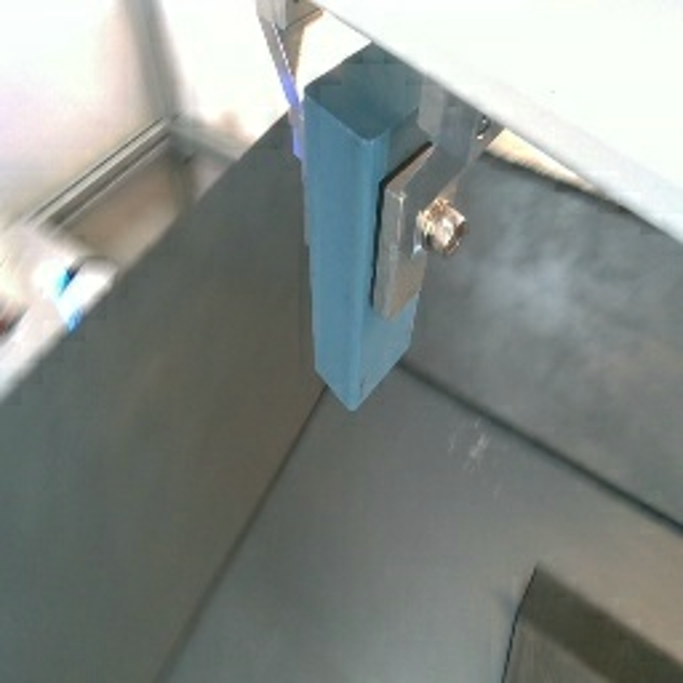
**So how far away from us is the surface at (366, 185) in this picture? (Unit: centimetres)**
12.1

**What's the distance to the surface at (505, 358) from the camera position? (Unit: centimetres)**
47.0

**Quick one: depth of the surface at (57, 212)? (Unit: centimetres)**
67.7

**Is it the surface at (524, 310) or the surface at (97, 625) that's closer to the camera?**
surface at (97, 625)

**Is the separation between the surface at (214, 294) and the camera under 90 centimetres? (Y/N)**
Y.

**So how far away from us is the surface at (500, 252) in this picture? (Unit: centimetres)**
46.8

